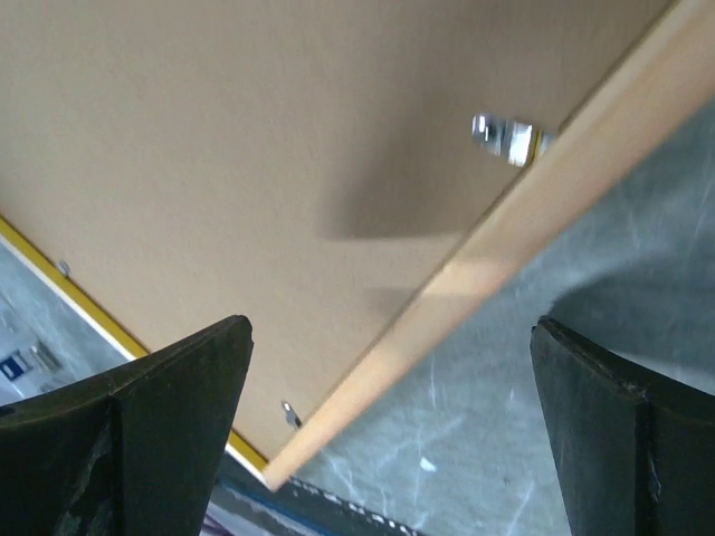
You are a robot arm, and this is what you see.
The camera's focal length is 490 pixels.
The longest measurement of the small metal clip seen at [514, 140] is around 2cm.
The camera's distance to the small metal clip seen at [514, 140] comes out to 12cm.
